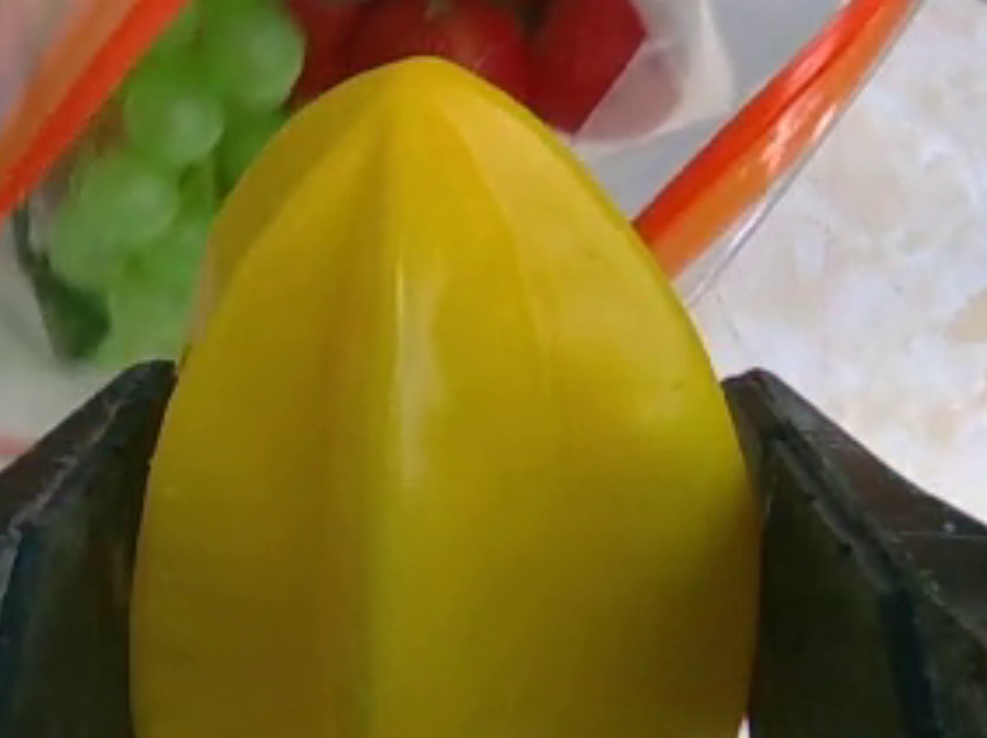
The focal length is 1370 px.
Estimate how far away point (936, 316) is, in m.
0.401
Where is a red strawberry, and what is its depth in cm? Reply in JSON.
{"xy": [449, 22], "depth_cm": 24.9}
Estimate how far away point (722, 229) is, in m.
0.197
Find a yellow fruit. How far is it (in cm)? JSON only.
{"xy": [449, 554], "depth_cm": 10.5}
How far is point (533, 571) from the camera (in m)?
0.109
